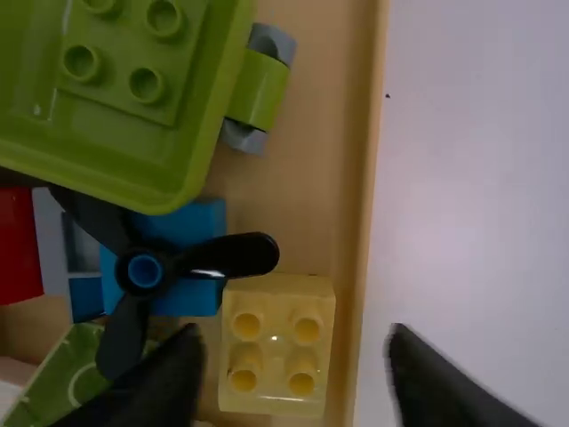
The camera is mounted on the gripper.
**Camera-to-pixel (524, 349) range? Answer in inches.**
4.8

**In this picture, how far from the camera is pixel (124, 156)? Answer in inches.**
3.2

**Find the depth of the yellow four-stud block @ (277, 346). Answer in inches.**
3.9

**I need to know which is nearer the camera, pixel (500, 247) or pixel (123, 157).**
pixel (123, 157)

**Range to the wooden tray @ (373, 133)? Answer in inches.**
4.2

**i need the depth for pixel (477, 181)
Answer in inches.**
4.4

**From the camera, how far is pixel (500, 135)? Answer in inches.**
4.3

**Say the depth of pixel (349, 302). Answer in inches.**
4.5

